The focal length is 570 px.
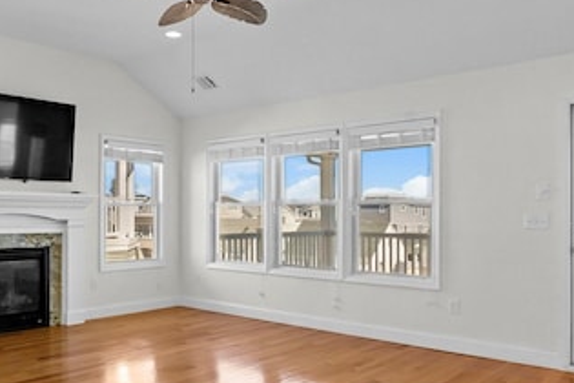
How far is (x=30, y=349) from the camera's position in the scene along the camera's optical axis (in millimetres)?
4946

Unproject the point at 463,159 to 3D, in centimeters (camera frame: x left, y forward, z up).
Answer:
(-161, 549, 27)

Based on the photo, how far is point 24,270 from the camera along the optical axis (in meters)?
5.90

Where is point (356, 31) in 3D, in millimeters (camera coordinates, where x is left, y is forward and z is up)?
(-603, 5415, 1426)

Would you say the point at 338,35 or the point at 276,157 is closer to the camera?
the point at 338,35

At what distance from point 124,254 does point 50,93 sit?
216cm

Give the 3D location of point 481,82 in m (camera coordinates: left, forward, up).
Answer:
(-1.72, 5.43, 0.95)

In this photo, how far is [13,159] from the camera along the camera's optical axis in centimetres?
580

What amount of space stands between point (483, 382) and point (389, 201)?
7.27 ft

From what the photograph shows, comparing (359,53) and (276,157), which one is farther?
(276,157)

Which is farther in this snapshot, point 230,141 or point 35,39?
point 230,141

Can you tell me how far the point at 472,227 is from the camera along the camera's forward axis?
5398 millimetres

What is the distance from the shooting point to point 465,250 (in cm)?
542

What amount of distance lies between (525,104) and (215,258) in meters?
4.11

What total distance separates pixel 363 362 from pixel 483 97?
2.60 m

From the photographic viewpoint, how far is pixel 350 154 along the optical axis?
6310mm

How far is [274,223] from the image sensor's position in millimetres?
7013

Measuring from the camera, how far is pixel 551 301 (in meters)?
4.92

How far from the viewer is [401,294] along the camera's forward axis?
5.76m

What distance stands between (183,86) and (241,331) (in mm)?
3086

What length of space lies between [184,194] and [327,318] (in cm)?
274
